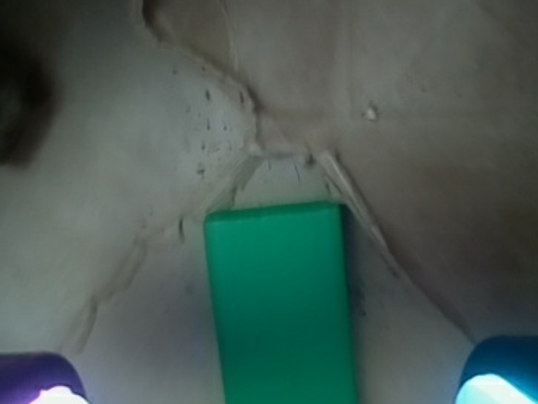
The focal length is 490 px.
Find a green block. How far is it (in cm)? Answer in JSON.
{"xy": [285, 345], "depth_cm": 10.5}
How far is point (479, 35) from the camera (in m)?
0.11
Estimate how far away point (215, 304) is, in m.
0.10
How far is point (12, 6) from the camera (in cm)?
11.0
